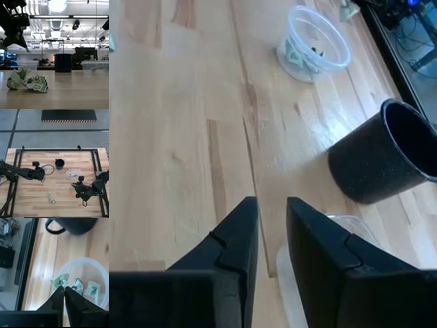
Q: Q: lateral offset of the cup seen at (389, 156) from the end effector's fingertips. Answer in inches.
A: 5.0 inches to the right
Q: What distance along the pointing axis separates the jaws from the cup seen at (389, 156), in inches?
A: 7.0 inches
